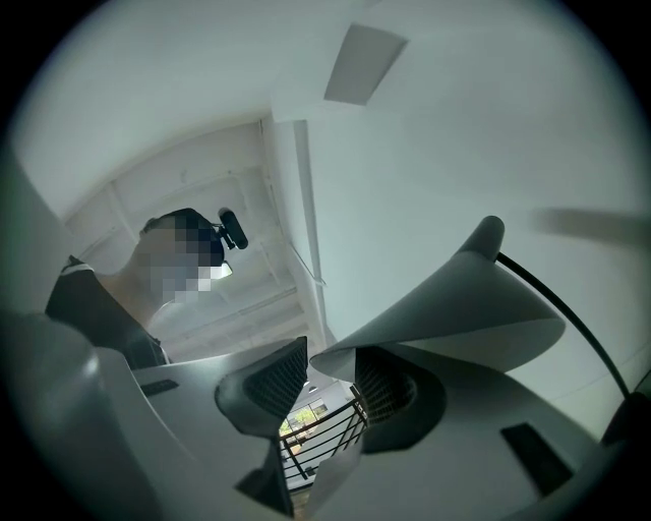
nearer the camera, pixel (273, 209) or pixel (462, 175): Pixel (462, 175).
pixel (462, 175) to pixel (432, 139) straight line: 0.10 m.
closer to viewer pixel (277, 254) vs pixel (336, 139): Pixel (336, 139).
